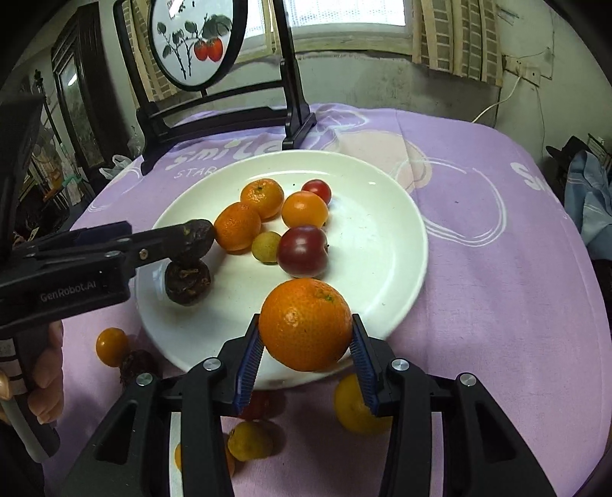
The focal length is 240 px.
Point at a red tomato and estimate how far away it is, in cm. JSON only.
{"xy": [317, 187], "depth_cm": 21.6}
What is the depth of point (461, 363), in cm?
12.6
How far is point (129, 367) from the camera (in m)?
0.132
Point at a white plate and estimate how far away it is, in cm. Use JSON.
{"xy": [377, 237], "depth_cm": 19.7}
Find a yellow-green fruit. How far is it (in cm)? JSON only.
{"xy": [264, 246], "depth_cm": 18.6}
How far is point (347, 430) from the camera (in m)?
0.117
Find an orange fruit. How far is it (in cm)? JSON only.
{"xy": [305, 318], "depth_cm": 8.9}
